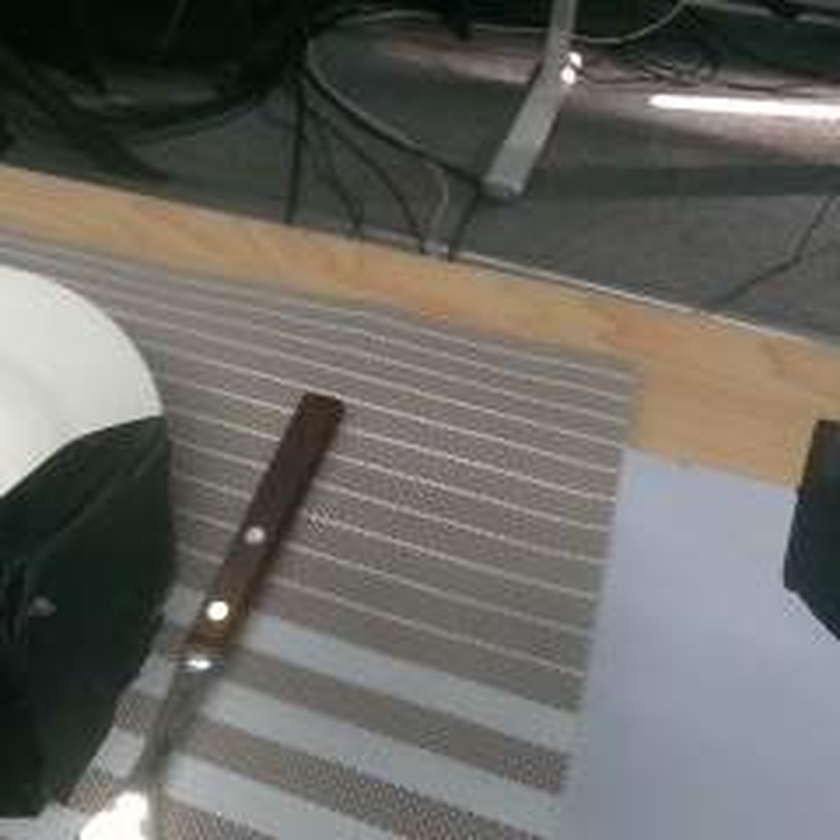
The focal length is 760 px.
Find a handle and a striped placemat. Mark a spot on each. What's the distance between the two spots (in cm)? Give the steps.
Handle: pixel (253, 551), depth ≈ 24.2 cm
Striped placemat: pixel (386, 719), depth ≈ 21.9 cm
Offset in the image plane ≈ 6.2 cm
Depth offset = 24.2 - 21.9 = 2.3 cm
Total distance = √(offset in the image plane² + depth offset²) = √(6.2² + 2.3²) = 6.6 cm
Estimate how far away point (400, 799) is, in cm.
20.6
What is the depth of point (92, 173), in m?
1.41
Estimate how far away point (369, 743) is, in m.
0.21
